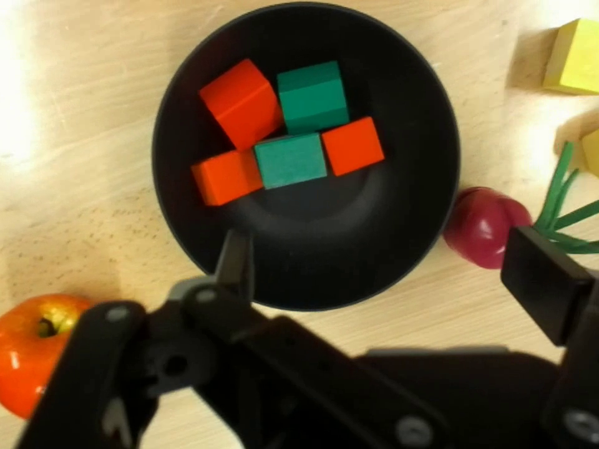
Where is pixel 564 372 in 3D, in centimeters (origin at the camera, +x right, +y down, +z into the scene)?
(4.5, 2.5, 7.6)

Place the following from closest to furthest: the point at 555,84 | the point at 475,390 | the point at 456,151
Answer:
the point at 475,390
the point at 456,151
the point at 555,84

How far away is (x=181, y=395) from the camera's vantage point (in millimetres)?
363

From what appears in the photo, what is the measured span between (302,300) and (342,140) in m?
0.101

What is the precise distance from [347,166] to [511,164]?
5.03 inches

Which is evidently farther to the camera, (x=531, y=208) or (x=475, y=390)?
(x=531, y=208)

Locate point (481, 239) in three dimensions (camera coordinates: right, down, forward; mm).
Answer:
(115, 10, 287)

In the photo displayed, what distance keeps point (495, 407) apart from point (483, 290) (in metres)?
0.288

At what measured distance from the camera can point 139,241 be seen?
1.094 feet

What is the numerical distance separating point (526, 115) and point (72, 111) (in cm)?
30.9

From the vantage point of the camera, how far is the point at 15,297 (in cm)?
34.3

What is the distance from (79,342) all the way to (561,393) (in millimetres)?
90

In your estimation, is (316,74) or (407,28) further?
(407,28)

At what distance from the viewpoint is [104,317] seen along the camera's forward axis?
0.335ft

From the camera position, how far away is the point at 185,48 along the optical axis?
30.3 centimetres

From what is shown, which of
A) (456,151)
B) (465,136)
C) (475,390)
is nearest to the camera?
(475,390)

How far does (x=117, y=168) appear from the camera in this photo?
32.1cm

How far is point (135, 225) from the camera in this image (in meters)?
0.330

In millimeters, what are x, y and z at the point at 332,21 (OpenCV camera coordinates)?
(18, -109, 245)

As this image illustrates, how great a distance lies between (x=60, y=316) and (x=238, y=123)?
0.557 feet

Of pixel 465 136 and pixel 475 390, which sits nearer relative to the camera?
pixel 475 390

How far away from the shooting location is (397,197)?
12.15 inches

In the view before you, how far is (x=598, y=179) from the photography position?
327mm
